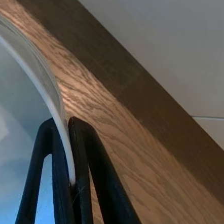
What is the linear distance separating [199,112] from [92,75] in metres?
0.214

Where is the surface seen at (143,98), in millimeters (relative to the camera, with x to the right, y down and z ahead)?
(60, -26, 705)

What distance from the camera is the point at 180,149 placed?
737 millimetres

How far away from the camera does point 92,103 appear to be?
2.199 feet

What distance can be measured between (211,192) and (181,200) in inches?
2.76

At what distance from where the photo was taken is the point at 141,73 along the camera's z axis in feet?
2.299

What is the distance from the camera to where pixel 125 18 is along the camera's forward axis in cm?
49.1

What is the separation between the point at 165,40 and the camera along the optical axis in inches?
18.21

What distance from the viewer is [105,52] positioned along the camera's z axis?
2.217 feet

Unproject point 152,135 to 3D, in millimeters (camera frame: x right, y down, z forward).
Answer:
(80, 50, 716)

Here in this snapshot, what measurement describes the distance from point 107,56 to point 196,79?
233 millimetres

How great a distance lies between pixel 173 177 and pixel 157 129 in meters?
0.112

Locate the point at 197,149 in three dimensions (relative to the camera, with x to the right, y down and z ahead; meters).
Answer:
(0.176, 0.081, 0.748)

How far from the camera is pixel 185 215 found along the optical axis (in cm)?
74.6

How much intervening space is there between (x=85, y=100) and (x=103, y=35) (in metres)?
0.132

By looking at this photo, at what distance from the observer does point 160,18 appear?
1.401 ft

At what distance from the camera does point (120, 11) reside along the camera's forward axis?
48.3 centimetres

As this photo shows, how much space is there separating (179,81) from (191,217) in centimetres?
35.9
